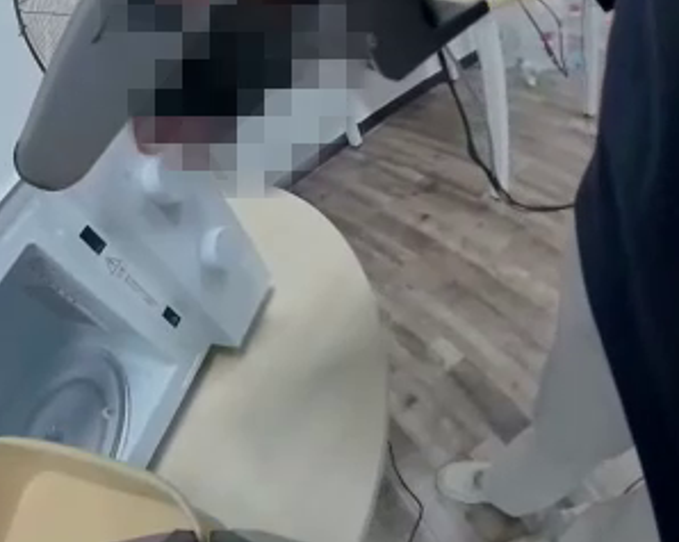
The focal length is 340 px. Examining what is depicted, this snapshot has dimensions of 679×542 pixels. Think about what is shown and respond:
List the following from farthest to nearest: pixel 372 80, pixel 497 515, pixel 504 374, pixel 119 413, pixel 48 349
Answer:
pixel 372 80 → pixel 504 374 → pixel 497 515 → pixel 48 349 → pixel 119 413

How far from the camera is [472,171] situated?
1730 millimetres

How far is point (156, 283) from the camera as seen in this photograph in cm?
26.6

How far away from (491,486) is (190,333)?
759 millimetres

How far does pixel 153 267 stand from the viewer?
250 millimetres

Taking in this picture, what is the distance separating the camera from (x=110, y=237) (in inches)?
8.83

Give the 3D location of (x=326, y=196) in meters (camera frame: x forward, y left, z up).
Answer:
(1.808, 0.054, 0.368)

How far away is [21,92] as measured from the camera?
3.102 feet

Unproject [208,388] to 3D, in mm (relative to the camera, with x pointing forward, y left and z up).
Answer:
(321, 130, -119)

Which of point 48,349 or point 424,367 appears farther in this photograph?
point 424,367

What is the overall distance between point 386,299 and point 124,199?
1135mm

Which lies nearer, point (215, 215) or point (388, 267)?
point (215, 215)

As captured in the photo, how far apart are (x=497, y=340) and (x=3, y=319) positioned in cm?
123.9

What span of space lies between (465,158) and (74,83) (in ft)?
6.35

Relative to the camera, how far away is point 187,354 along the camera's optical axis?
1.005ft

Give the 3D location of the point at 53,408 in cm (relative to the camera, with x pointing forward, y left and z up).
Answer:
(29.3, 33.8, -15.6)

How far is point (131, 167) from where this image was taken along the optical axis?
21.5cm

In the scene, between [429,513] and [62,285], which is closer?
[62,285]

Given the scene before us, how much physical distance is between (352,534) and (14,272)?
399 millimetres

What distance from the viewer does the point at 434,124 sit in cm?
211.4

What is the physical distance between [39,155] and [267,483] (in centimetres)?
27.4

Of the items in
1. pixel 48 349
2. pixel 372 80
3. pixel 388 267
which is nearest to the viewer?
pixel 48 349

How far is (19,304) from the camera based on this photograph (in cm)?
31.7
